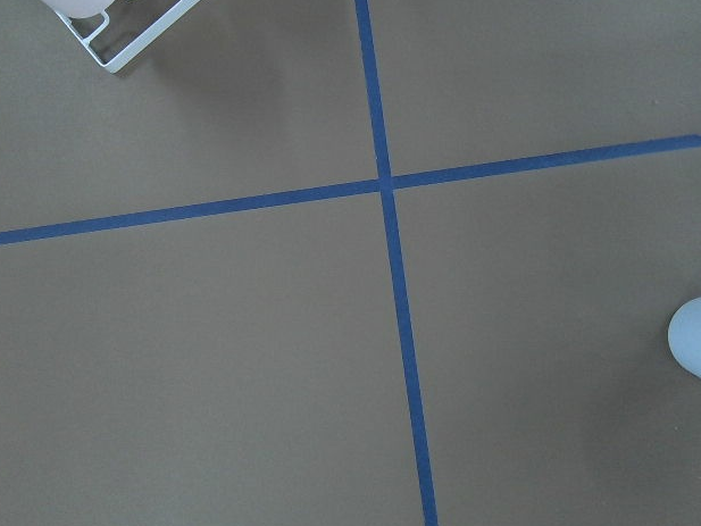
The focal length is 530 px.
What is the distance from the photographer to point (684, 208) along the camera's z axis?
388mm

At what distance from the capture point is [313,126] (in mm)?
408

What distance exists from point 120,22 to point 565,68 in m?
0.35

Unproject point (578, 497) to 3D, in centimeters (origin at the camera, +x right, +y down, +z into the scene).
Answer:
(16.9, 17.3, 39.1)

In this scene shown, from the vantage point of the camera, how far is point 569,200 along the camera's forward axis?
394 mm

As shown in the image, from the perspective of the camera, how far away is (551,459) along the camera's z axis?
15.46 inches

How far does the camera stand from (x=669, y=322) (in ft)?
1.27

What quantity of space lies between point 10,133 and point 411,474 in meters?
0.42

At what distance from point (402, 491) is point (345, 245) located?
190mm

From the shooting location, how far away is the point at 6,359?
42.2 centimetres

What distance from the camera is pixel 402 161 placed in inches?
15.85

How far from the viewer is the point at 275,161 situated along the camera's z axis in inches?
16.12

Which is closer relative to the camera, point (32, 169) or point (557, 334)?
point (557, 334)

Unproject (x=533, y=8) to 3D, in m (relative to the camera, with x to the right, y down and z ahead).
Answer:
(0.138, -0.192, 0.398)

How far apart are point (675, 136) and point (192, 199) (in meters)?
0.37

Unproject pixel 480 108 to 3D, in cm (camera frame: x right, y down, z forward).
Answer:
(9.8, -11.7, 39.9)

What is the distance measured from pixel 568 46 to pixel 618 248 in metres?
0.16

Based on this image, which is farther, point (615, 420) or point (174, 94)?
point (174, 94)

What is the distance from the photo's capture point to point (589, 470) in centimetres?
39.1

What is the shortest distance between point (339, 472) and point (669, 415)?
0.25 metres
